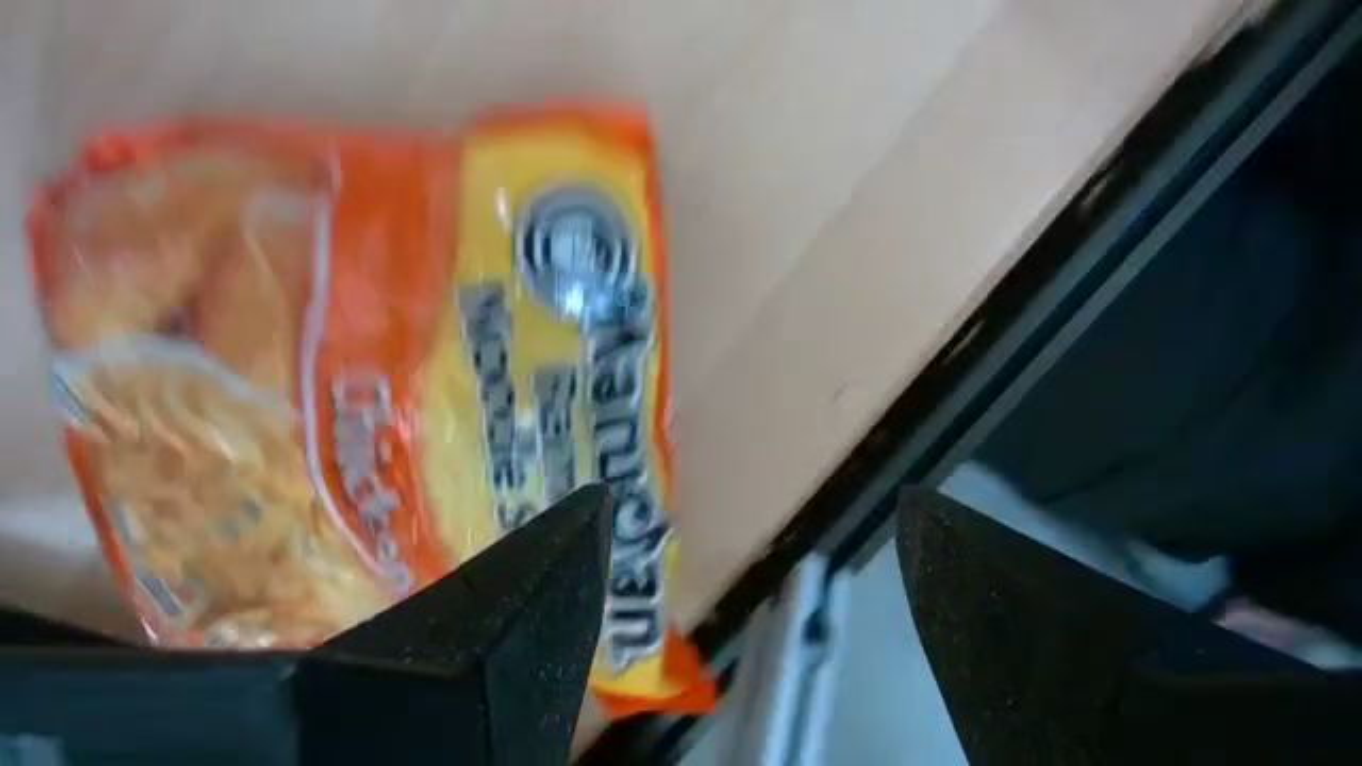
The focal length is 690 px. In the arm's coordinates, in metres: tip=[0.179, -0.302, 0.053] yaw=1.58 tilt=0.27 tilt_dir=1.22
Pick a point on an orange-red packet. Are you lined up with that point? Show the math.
Orange-red packet: pixel (364, 384)
Going straight down, the gripper lands at: (666, 364)
Error right in the image ~ -0.057 m
Error up in the image ~ 0.019 m, ignoring height (the point only appears below the landing spot because of the viewpoint)
Image right, in the arm's axes = (cos(yaw), sin(yaw)) = (cos(1.58), sin(1.58)) = (-0.009, 1.000)
Image up, in the arm's axes = (-sin(yaw), cos(yaw)) = (-1.000, -0.009)
Move = error right * image right + error up * image up = -0.057 * (-0.009, 1.000) + 0.019 * (-1.000, -0.009) = (-0.018, -0.057) m
Goal = tip + move = (0.179, -0.302) + (-0.018, -0.057) = (0.161, -0.359) m
Distance to move = sqrt((-0.018)**2 + (-0.057)**2) = 0.060 m
Lined up (within 0.02 m)? 0.060 >= 0.02, so no
